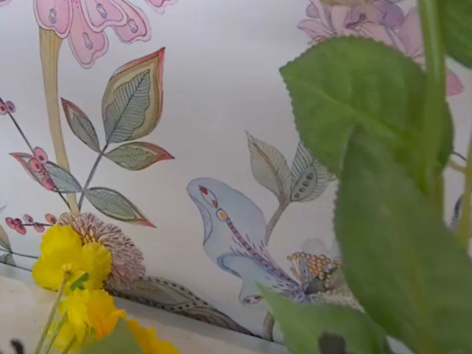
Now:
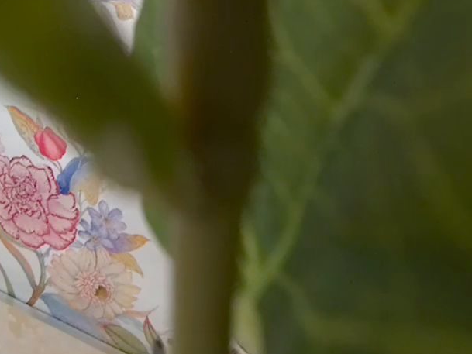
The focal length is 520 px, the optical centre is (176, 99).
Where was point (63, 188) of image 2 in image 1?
out of view
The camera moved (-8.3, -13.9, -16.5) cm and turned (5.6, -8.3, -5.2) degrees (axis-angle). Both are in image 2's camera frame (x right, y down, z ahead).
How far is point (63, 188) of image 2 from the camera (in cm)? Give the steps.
In image 1: out of view, so can't triangulate
Depth: about 61.1 cm
